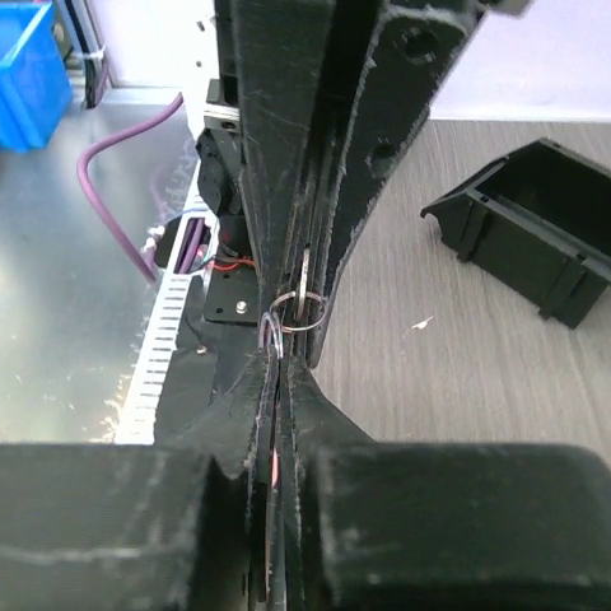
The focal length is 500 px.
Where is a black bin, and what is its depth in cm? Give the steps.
Position in the image: (563, 197)
Opposite edges: (507, 283), (591, 162)
Size in pixels = sqrt((591 - 507)^2 + (283 - 162)^2) = 147 px
Physical size: about 13.2 cm
Distance from the camera = focal length * physical size / size in pixels = 500 * 13.2 / 147 = 44.9 cm
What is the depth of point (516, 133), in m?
0.598
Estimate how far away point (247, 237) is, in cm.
45.1
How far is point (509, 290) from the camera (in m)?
0.454
